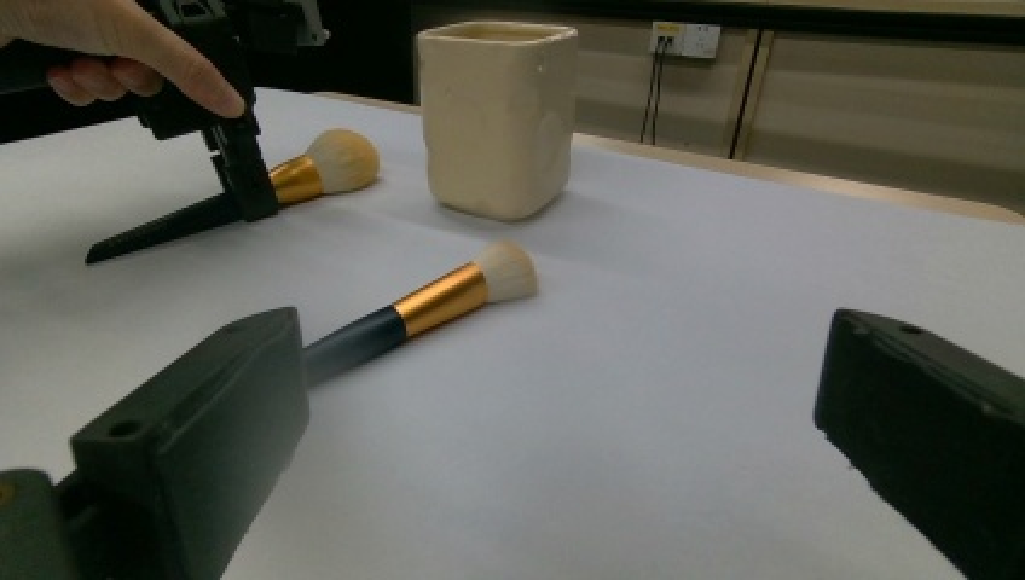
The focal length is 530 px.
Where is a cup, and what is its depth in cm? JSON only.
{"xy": [496, 71], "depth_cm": 28.6}
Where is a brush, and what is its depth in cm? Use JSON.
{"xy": [337, 167], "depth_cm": 37.3}
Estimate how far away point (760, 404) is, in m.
0.207
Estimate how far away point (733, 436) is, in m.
0.194
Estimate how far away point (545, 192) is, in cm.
34.2
